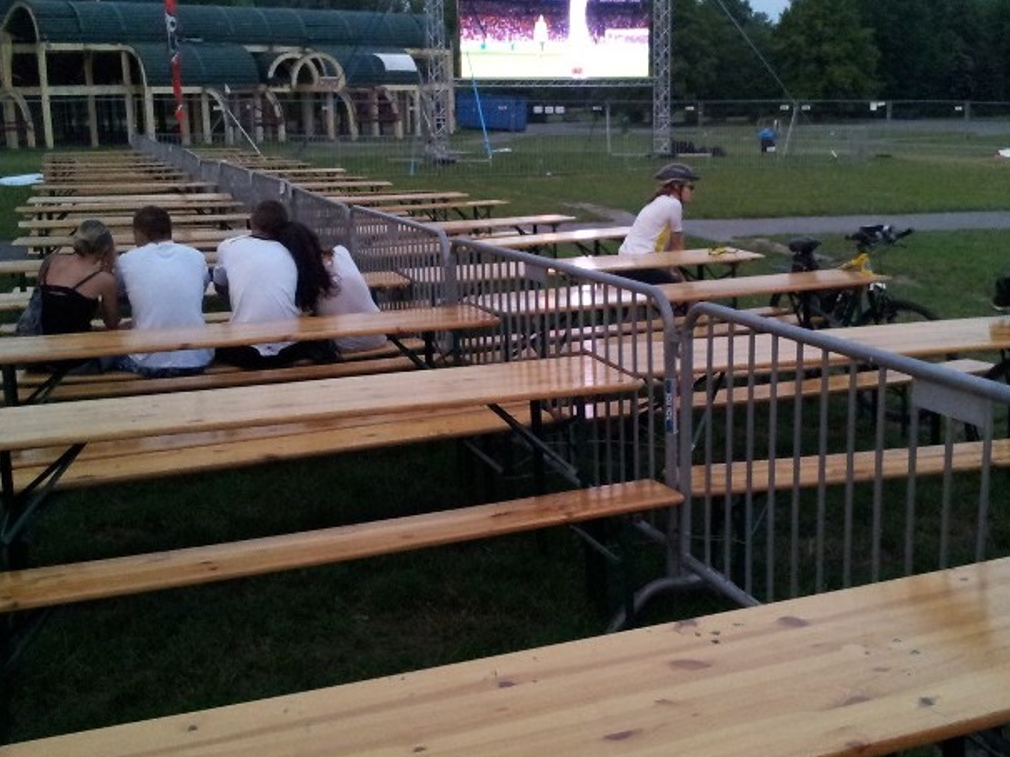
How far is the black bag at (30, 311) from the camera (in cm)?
669.1
